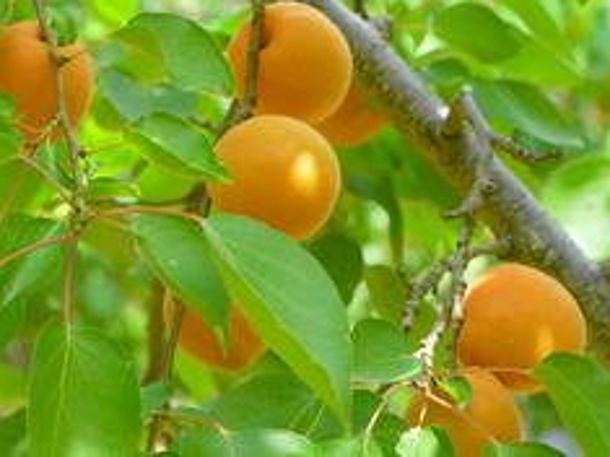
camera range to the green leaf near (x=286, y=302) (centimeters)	57
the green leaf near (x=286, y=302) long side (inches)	3
